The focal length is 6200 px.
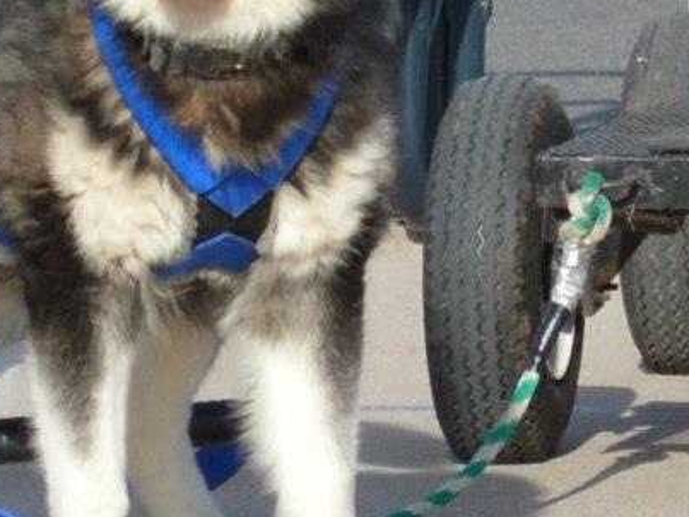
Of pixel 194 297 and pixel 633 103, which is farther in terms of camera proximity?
pixel 633 103

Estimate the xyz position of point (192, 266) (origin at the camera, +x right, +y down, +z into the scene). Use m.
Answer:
(-0.22, 0.01, 9.03)

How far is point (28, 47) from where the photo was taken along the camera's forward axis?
9.19 meters

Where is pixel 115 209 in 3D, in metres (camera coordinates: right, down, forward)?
(-0.33, -0.07, 8.88)

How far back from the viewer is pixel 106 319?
891 cm

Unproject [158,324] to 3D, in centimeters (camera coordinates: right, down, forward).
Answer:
(-28, 10, 925)

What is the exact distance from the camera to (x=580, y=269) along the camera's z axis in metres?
10.6

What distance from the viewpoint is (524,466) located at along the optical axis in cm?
1136

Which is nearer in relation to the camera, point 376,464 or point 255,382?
point 255,382

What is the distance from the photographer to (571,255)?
10.5 metres

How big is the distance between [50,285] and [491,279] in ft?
6.92

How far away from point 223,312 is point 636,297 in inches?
146

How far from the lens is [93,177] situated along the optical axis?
8913 mm

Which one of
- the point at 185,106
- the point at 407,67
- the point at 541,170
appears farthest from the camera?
the point at 407,67

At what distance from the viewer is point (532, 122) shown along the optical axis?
37.0 ft

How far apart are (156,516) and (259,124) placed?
1.18m

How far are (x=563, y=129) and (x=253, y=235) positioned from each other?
2.62 meters

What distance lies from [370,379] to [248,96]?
4.01 meters

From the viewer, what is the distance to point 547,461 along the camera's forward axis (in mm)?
11441

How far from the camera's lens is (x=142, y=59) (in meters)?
9.01

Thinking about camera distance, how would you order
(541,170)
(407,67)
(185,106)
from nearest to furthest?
(185,106), (541,170), (407,67)

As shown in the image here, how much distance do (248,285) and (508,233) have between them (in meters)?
1.90

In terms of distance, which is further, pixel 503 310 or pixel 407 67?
pixel 407 67
